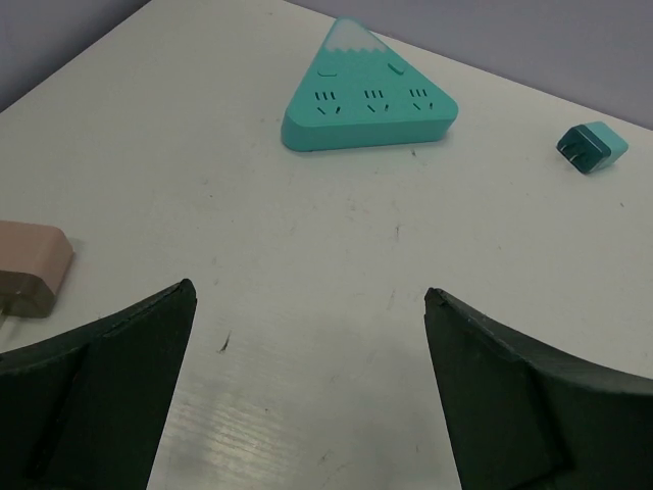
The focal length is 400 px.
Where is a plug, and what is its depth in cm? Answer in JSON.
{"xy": [593, 147], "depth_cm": 35.7}
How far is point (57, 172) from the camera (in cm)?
26.5
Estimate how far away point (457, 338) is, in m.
0.113
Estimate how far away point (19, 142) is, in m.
0.273
